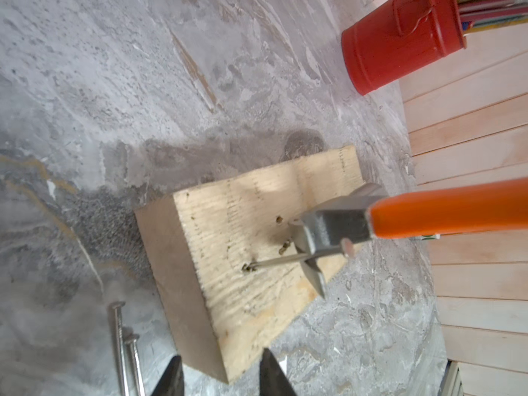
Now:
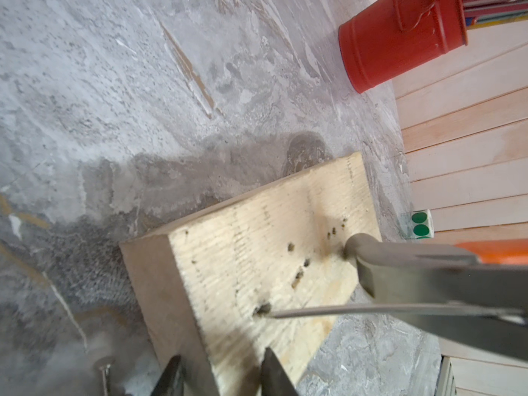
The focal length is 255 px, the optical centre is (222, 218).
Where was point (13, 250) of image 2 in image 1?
[49, 207]
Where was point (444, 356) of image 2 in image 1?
[452, 360]
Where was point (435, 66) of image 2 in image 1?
[443, 69]
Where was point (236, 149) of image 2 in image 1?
[235, 140]
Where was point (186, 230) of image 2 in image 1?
[187, 192]
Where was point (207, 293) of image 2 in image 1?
[203, 244]
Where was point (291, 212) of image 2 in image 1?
[279, 192]
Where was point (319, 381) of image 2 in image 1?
[310, 358]
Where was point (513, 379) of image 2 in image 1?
[523, 386]
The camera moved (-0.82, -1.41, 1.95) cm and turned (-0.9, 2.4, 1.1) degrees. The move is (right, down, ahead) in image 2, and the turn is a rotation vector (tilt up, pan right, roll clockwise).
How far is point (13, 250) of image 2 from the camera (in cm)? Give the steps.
In image 1: (49, 207)
Lens distortion: small
Without the rotation = (49, 207) rotated by (0.9, -2.4, -1.1) degrees = (33, 206)
Shift in y = 206 - 250 = -44 px
Pixels from centre = 206 - 218 = -12 px
Depth = (focal length * move down - pixels from centre * move ahead) / shift = (255 * (-1.41) - (-12) * 1.95) / (-44) = (-359.55 - (-23.4)) / (-44) = -336.15 / (-44) = 7.6 cm
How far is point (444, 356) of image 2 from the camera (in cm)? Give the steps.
In image 1: (452, 360)
Lens distortion: small, but non-square pixels can throw off triangulation
Estimated depth ≈ 59.5 cm
